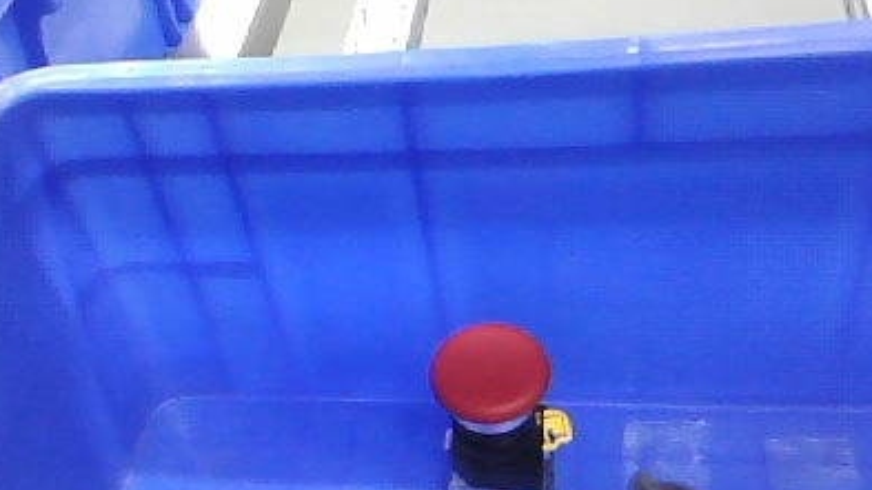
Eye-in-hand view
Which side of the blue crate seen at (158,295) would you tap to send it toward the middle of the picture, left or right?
Left
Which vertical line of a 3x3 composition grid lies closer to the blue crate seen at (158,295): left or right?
Left
